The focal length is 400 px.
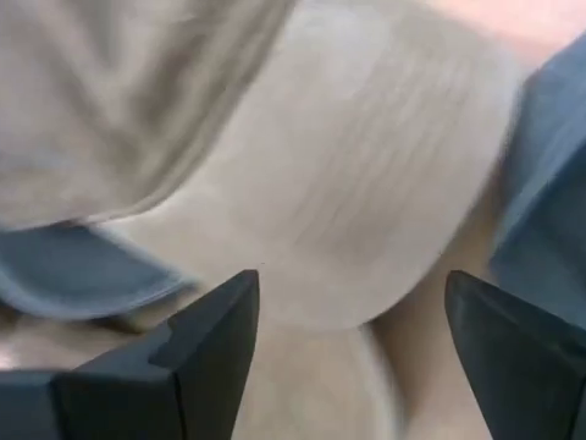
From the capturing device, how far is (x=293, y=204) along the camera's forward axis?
0.472 feet

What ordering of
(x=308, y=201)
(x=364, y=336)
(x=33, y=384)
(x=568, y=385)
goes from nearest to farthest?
(x=33, y=384) < (x=568, y=385) < (x=308, y=201) < (x=364, y=336)

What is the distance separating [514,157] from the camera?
140 mm

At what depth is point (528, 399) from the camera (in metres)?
0.066

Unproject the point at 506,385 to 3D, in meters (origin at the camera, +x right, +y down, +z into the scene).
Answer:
(0.041, 0.032, 0.073)

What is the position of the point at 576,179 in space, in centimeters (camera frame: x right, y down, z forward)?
(10.0, -1.4, 13.1)

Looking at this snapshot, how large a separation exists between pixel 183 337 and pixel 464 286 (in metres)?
0.062

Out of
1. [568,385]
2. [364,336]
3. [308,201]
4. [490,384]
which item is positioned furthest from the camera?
[364,336]

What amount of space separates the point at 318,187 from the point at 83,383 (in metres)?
0.111

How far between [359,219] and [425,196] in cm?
2.5

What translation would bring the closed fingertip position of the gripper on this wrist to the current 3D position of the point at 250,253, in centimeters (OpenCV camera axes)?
(-3.4, -0.6, 4.4)

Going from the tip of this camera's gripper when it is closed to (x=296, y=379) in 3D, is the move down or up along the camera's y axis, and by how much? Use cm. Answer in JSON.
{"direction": "down", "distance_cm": 5.6}

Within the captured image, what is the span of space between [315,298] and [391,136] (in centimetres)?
6.5

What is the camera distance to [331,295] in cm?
14.9

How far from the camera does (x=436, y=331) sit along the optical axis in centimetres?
16.1

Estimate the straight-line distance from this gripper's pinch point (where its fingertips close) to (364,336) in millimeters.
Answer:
71

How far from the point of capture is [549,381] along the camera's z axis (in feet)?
0.200

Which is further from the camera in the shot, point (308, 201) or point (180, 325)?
point (308, 201)

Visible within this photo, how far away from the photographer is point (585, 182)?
0.428ft

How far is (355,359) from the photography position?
0.563ft

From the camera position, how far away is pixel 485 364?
0.081 metres

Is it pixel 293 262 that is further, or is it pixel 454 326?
pixel 293 262

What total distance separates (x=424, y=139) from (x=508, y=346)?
0.081 m

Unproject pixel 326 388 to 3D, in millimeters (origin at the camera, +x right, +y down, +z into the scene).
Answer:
(15, 76, 179)

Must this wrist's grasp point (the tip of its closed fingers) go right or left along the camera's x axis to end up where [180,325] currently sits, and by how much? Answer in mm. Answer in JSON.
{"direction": "left", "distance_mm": 38}

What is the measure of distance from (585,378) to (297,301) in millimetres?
105
